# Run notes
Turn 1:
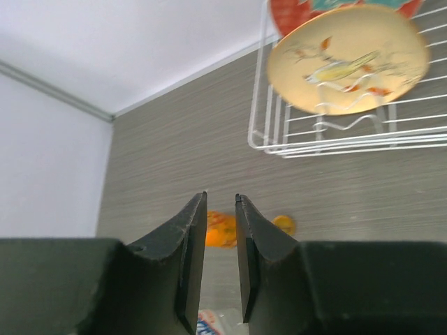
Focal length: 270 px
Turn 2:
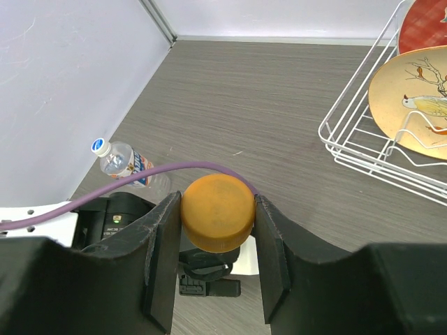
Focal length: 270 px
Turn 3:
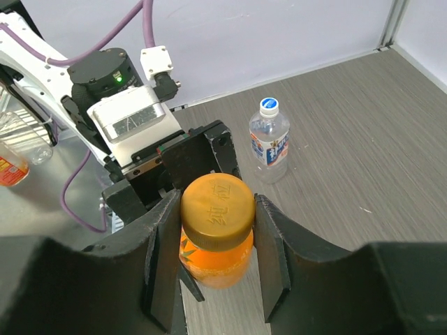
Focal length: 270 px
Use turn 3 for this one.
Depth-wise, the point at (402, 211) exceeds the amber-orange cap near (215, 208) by 37.0 centimeters.
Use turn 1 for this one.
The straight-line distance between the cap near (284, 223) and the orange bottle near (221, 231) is 10.9 centimeters.
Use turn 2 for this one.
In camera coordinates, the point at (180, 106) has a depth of 74.7 centimeters.
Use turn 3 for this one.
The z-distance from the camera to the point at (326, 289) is 4.8 centimeters.
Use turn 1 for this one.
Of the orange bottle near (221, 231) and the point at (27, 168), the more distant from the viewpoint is the point at (27, 168).
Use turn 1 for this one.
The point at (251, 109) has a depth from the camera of 59.5 centimeters.
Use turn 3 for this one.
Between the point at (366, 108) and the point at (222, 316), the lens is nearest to the point at (222, 316).
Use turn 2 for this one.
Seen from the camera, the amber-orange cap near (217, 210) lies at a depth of 13.3 centimeters.
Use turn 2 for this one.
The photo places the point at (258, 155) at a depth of 57.4 centimeters.
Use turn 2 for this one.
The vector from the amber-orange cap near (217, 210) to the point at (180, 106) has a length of 65.3 centimeters.
